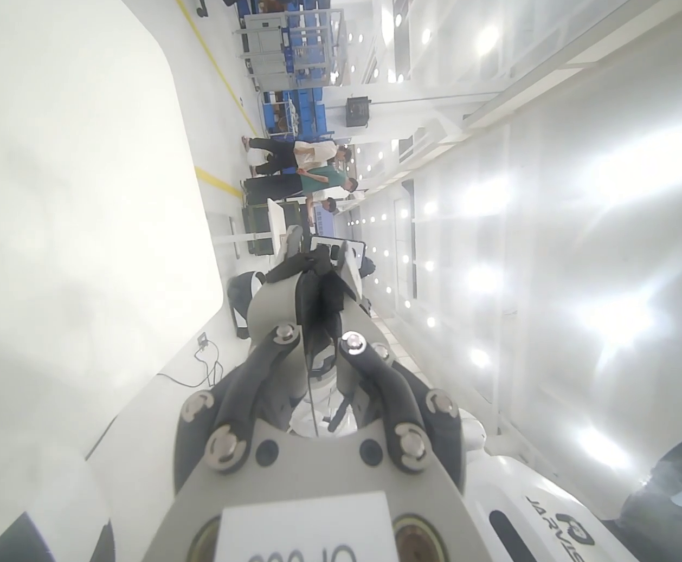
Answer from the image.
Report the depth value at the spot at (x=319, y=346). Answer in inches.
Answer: 4.8 in
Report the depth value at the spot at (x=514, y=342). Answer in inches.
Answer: 167.2 in
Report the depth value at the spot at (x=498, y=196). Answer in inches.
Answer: 174.4 in
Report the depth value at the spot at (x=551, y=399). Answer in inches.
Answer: 148.0 in
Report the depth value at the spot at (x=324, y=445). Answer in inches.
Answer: 2.4 in
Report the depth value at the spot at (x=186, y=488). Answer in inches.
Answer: 1.9 in
